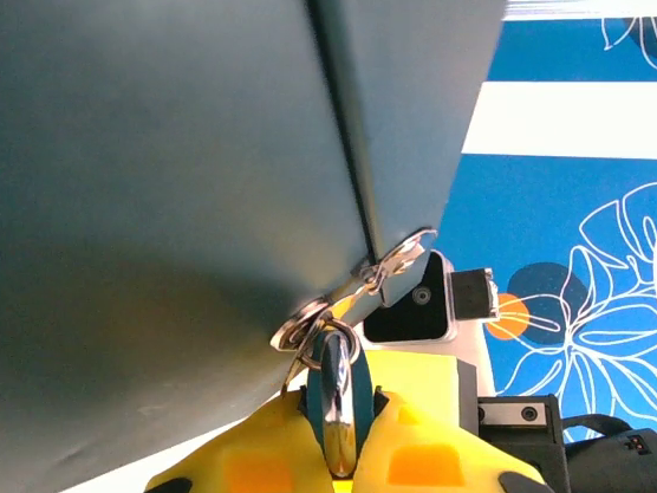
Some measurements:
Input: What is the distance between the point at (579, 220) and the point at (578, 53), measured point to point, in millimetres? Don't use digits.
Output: Two hundred forty-eight millimetres
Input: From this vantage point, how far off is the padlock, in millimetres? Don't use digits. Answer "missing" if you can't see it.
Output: Seventy-seven millimetres
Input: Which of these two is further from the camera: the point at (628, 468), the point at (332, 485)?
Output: The point at (628, 468)
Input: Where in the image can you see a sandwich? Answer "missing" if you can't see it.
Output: missing
